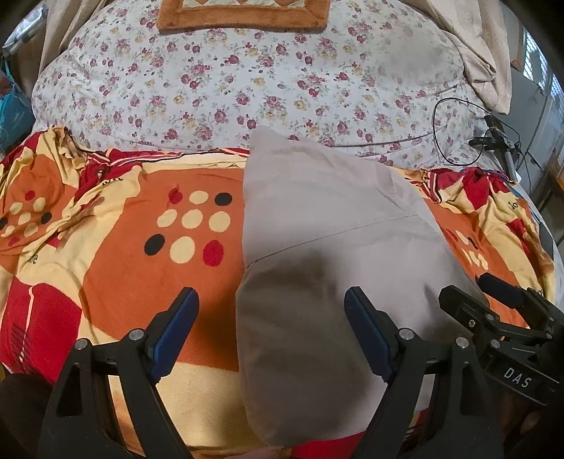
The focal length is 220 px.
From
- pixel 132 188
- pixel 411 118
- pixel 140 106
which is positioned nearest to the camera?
pixel 132 188

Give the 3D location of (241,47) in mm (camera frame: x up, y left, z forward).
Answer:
(397, 64, 344)

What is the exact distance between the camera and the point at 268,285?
148 mm

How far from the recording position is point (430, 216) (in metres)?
0.195

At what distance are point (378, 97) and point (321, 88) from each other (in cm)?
14.7

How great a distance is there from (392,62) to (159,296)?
0.669 metres

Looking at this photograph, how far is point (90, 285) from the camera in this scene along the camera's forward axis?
17.9cm

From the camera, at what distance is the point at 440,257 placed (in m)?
0.151

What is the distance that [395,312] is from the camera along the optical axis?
126 millimetres

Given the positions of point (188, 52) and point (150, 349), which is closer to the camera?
point (150, 349)

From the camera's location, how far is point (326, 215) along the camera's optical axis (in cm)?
18.4

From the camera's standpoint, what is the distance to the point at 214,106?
379 mm

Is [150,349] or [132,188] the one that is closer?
[150,349]

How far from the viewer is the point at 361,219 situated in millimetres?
181

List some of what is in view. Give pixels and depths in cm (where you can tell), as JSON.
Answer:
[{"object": "brown checked cushion", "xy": [243, 14]}, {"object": "grey garment", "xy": [327, 254], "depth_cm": 15.7}, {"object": "floral quilt", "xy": [247, 81], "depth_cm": 37.4}]

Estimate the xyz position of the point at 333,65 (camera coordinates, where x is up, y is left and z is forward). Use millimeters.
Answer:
(385, -146, 381)

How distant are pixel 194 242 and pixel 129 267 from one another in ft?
0.274
